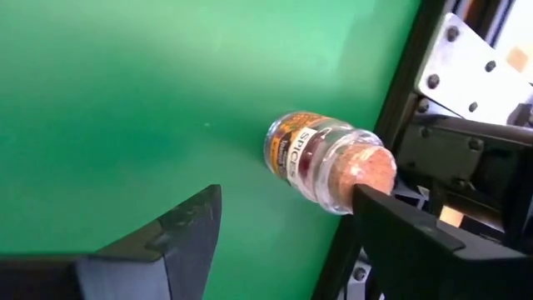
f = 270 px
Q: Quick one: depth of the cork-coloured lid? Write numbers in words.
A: Ten centimetres
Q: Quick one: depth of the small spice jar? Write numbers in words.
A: Eleven centimetres
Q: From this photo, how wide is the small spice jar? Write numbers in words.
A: Four centimetres
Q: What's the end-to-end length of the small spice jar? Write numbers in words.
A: Seven centimetres
